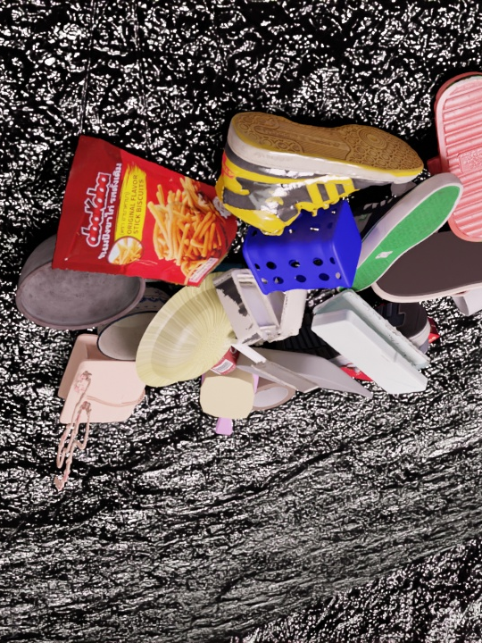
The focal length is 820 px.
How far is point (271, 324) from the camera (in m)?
1.006
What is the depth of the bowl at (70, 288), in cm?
95.2
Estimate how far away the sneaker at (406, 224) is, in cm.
101.8
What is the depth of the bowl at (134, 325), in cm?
107.5
